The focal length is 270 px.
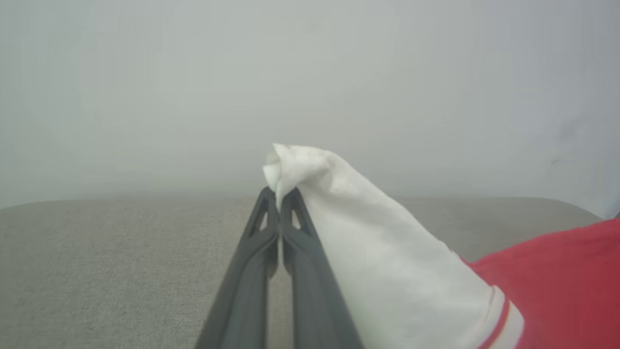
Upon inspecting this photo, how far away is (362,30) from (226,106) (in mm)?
281

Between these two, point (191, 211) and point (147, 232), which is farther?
point (191, 211)

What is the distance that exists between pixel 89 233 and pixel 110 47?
305 mm

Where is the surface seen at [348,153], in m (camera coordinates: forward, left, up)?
(0.608, -0.083, 0.046)

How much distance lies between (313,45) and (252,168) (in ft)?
0.882

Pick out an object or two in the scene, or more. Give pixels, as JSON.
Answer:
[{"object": "white sleeve", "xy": [384, 260]}]

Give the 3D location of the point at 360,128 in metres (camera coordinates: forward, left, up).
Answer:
(0.586, -0.107, 0.098)

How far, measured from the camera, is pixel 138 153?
0.516 metres

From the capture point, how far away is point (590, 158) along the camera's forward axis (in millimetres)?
793

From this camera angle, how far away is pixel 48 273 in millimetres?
263

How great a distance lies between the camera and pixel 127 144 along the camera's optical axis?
0.504 meters

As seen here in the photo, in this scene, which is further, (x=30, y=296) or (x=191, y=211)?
(x=191, y=211)

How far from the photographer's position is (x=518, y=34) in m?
0.563

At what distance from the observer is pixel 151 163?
1.742ft

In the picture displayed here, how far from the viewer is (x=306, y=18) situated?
1.523ft

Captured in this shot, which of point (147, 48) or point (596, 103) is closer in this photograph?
point (147, 48)

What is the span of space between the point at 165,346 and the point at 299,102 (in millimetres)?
434

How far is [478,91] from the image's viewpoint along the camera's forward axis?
606 millimetres
